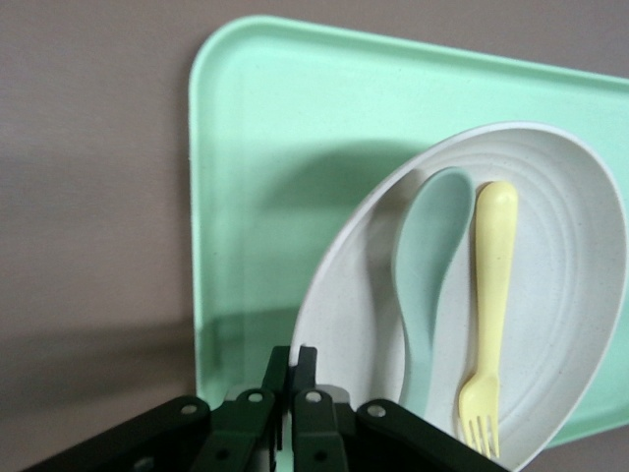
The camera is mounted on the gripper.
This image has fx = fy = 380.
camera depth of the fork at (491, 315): 20.2 cm
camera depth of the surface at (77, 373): 17.4 cm
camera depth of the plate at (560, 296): 21.5 cm
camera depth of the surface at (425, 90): 20.6 cm
